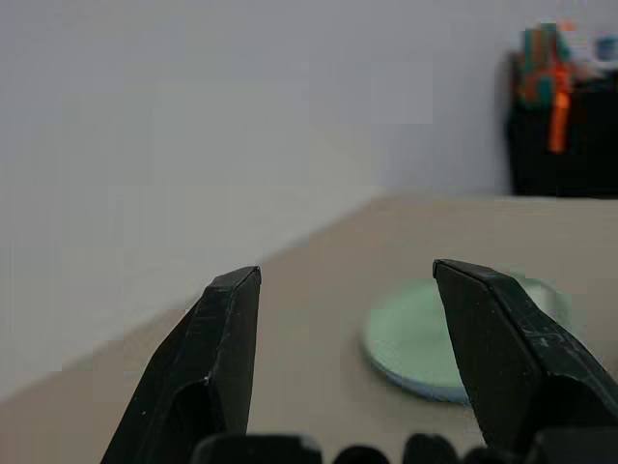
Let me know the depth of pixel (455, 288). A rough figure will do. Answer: I'd say 93mm.
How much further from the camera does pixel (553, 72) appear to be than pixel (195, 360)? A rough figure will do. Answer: Just about 1038mm.
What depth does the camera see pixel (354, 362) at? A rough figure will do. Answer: Estimated at 411mm.
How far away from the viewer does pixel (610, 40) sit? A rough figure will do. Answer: Somewhere near 1183mm.
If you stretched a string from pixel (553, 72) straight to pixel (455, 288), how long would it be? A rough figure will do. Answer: 1310mm
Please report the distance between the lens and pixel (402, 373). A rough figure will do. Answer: Its depth is about 349mm.
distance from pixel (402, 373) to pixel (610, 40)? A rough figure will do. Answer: My estimate is 1413mm.
